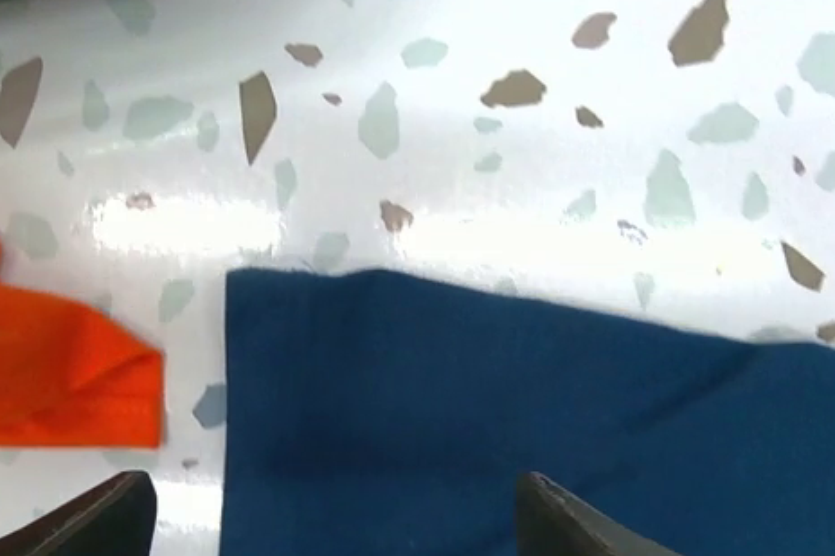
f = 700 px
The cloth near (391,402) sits 75 millimeters from the gripper's fingertips.
